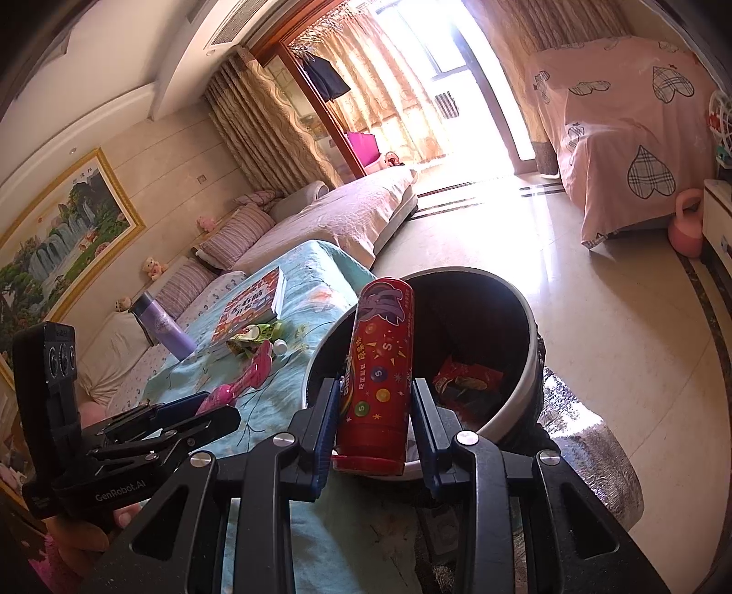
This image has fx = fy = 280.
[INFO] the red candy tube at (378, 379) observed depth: 0.11 metres
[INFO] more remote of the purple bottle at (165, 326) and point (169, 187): point (169, 187)
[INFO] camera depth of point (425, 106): 2.64 metres
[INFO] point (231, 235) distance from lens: 2.13 metres
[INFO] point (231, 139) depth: 2.31 metres
